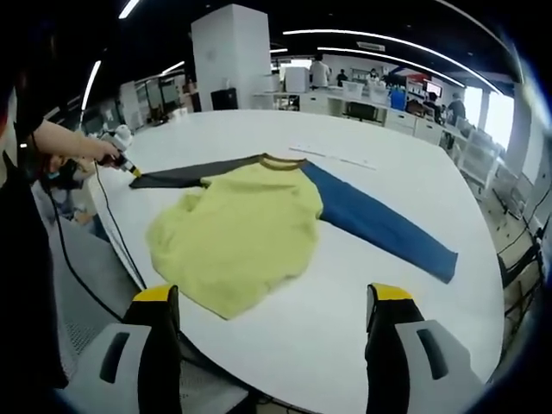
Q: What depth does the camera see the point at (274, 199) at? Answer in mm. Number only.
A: 379
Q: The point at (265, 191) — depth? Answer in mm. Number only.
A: 402
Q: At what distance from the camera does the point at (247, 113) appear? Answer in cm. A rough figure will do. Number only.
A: 110
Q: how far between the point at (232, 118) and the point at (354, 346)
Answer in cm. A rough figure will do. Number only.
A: 118
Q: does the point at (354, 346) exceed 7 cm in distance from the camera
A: Yes.
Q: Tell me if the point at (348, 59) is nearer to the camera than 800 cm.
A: Yes.
